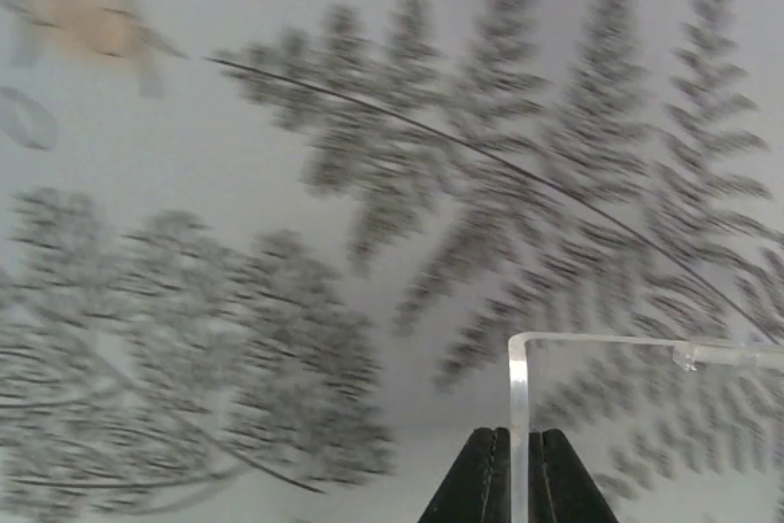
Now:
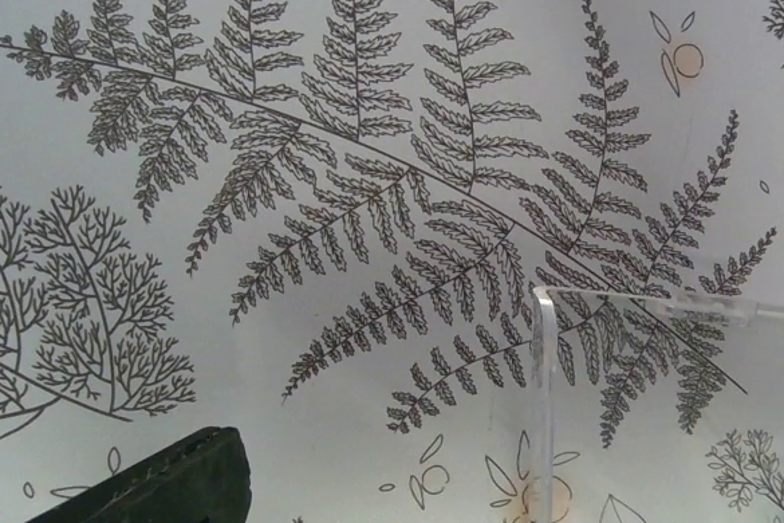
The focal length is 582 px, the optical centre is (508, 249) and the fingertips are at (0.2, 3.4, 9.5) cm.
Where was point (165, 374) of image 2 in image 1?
[365, 445]
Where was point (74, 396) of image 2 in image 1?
[264, 463]
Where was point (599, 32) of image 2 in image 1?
out of view
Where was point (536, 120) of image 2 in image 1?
[765, 198]
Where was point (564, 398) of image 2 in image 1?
[750, 484]
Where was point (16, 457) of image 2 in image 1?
out of view
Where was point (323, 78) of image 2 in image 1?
[562, 131]
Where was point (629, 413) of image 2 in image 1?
out of view
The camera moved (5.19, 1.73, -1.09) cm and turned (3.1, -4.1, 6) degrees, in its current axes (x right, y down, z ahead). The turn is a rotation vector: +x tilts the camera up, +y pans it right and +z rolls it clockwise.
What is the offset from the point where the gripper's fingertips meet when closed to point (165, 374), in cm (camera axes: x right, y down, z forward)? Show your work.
Same point in image 1: (365, 445)
Lens distortion: small
Corrected for the turn = (365, 445) rotated by (-3.1, 4.1, -6) degrees = (429, 490)
Disparity in x = 429 − 165 = 264 px
Pixels from centre = 429 − 508 = -79 px
Depth = (focal length × move right − pixels from centre × move ahead) / disparity = (582 × 5.19 − (-79) × (-1.09)) / 264 = (3020.58 − 86.11) / 264 = 2934.47 / 264 = 11.1 cm
Right of the camera = (x − centre x) × depth / focal length = (165 − 508) × 11.1 / 582 = -6.5 cm
Down from the camera = (y − centre y) × depth / focal length = (374 − 249) × 11.1 / 582 = 2.4 cm
Offset = (right, down, depth) − fingertips = (-6.5, 2.4, 11.1) − (0.2, 3.4, 9.5) = (-6.7, -1.0, 1.6) cm
Would the fingertips close on that exact spot? no
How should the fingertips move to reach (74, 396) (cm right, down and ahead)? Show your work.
Same point in image 1: (264, 463)
Lens distortion: small
Corrected for the turn = (264, 463) rotated by (-3.1, 4.1, -6) degrees = (332, 516)
Disparity in x = 332 − 74 = 258 px
Pixels from centre = 332 − 508 = -176 px
Depth = (focal length × move right − pixels from centre × move ahead) / disparity = (582 × 5.19 − (-176) × (-1.09)) / 258 = (3020.58 − 191.84) / 258 = 2828.74 / 258 = 11.0 cm
Right of the camera = (x − centre x) × depth / focal length = (74 − 508) × 11.0 / 582 = -8.2 cm
Down from the camera = (y − centre y) × depth / focal length = (396 − 249) × 11.0 / 582 = 2.8 cm
Offset = (right, down, depth) − fingertips = (-8.2, 2.8, 11.0) − (0.2, 3.4, 9.5) = (-8.4, -0.6, 1.5) cm
Would the fingertips close on that exact spot? no
